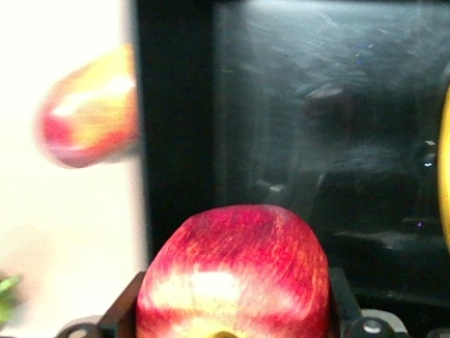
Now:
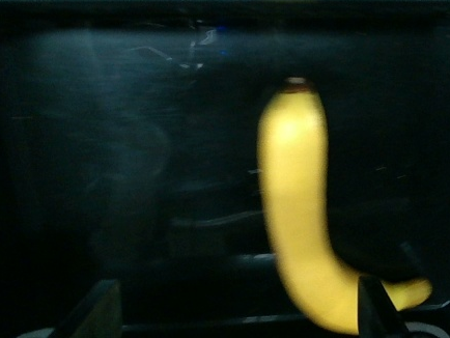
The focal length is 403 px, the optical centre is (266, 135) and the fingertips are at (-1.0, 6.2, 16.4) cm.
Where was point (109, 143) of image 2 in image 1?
[294, 100]
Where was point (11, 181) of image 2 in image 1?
[212, 124]
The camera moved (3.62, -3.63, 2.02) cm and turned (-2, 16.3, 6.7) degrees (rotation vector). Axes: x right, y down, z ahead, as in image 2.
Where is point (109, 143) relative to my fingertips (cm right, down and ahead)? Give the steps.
In image 1: (294, 100)
Lens distortion: small
With the camera's turn undone = (294, 100) rotated by (2, -16.3, -6.7) degrees = (173, 89)
Shift in x = 173 - 109 = 64 px
Pixels from centre = 173 - 266 = -93 px
Depth = (focal length · move right - pixels from centre · move ahead) / shift = (403 · 3.62 - (-93) · 2.02) / 64 = (1458.86 - (-187.86)) / 64 = 1646.72 / 64 = 25.7 cm
Right of the camera = (x - centre x) · depth / focal length = (109 - 266) · 25.7 / 403 = -10.0 cm
Down from the camera = (y - centre y) · depth / focal length = (143 - 135) · 25.7 / 403 = 0.5 cm
From the fingertips = (right, down, depth) - fingertips = (-10.0, 0.5, 25.7) - (-1.0, 6.2, 16.4) = (-9.0, -5.7, 9.3) cm
Is that point where the fingertips would close? no
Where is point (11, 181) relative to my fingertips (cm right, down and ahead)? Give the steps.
In image 1: (212, 124)
Lens distortion: small
With the camera's turn undone = (212, 124) rotated by (2, -16.3, -6.7) degrees = (85, 122)
Shift in x = 85 - 11 = 74 px
Pixels from centre = 85 - 266 = -181 px
Depth = (focal length · move right - pixels from centre · move ahead) / shift = (403 · 3.62 - (-181) · 2.02) / 74 = (1458.86 - (-365.62)) / 74 = 1824.48 / 74 = 24.7 cm
Right of the camera ≈ -15.8 cm
Down from the camera ≈ 2.9 cm
From the fingertips = (right, down, depth) - fingertips = (-15.8, 2.9, 24.7) - (-1.0, 6.2, 16.4) = (-14.8, -3.3, 8.3) cm
Is that point where the fingertips would close? no
